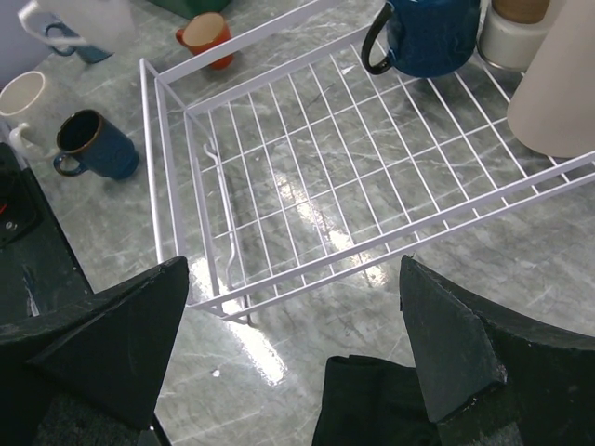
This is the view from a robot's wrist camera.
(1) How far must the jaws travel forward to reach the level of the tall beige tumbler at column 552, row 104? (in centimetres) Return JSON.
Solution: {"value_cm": 16.3}
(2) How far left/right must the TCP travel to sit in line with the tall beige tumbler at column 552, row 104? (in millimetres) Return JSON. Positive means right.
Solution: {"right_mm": 192}
